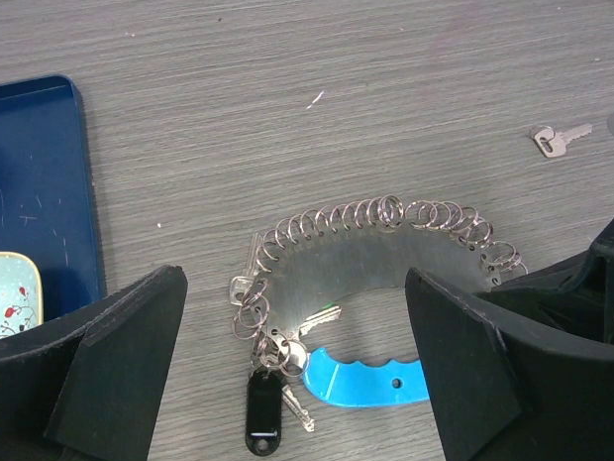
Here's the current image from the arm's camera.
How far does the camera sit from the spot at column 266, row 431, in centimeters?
22.9 centimeters or so.
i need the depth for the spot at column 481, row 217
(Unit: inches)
The camera is 11.3 inches from the spot at column 481, row 217.
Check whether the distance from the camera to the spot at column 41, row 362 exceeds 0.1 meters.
no
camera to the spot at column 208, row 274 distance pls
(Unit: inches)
10.5 inches, roughly.
